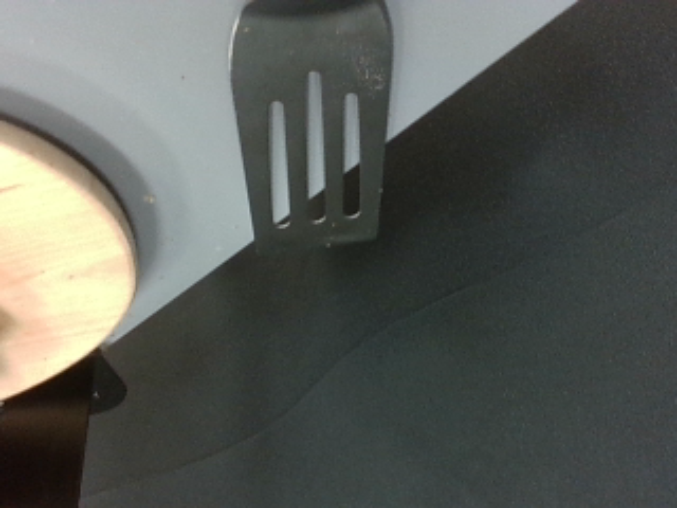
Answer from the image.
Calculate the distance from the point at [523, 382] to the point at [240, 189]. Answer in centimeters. About 16.6 centimeters, straight-line.
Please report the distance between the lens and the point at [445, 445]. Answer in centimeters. Its depth is about 29.7 centimeters.
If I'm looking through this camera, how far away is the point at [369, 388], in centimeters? Looks like 34.1 centimeters.
